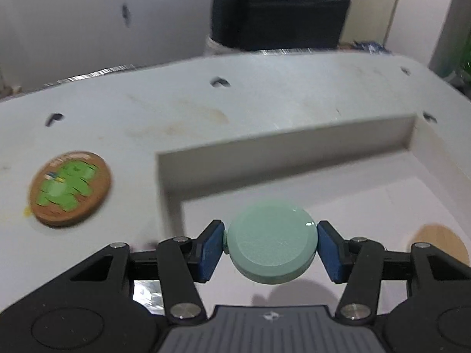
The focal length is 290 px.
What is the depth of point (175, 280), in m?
0.07
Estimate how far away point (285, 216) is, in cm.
13.7
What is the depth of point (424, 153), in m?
0.34
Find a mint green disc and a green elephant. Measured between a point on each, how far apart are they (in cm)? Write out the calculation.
Mint green disc: at (271, 243), depth ≈ 12.8 cm
Green elephant: at (70, 189), depth ≈ 23.4 cm
Gap in the image plane ≈ 19.8 cm
Depth gap = 23.4 − 12.8 = 10.6 cm
Distance = √(gap in the image plane² + depth gap²) = √(19.8² + 10.6²) = 22.5 cm
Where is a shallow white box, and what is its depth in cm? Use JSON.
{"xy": [282, 144], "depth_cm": 27.7}
